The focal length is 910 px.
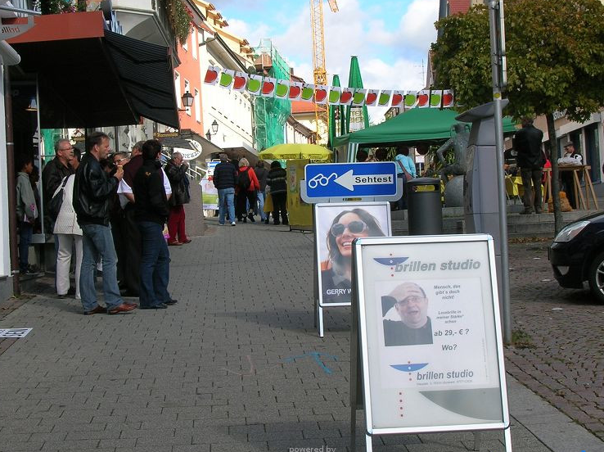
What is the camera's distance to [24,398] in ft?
21.1

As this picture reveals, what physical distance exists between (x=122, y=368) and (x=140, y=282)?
10.4 feet

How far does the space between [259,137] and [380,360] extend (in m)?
72.2

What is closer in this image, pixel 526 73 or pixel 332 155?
pixel 526 73

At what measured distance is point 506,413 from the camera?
4391mm

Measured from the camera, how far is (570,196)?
20116 mm

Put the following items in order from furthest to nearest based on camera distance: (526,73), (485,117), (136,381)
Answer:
(526,73) → (485,117) → (136,381)

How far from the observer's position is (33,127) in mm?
13669

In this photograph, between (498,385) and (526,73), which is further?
(526,73)

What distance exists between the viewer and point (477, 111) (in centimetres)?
837

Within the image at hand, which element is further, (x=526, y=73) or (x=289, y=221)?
(x=289, y=221)

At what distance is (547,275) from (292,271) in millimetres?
3816

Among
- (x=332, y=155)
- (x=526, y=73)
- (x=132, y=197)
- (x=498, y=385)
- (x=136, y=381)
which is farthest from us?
(x=332, y=155)

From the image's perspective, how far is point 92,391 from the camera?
6551mm

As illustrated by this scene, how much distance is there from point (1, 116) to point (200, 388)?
6305 mm

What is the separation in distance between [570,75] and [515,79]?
3.26 ft

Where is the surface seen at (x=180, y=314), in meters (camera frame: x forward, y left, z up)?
(10.08, 1.35, -0.99)

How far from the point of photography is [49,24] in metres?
11.1

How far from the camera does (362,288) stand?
4.52 meters

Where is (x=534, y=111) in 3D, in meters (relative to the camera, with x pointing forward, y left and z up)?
(16.68, -4.29, 2.11)

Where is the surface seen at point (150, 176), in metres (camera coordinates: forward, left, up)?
(10.16, 1.70, 0.56)

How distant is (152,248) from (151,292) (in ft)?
1.83

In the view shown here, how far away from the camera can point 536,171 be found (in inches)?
692
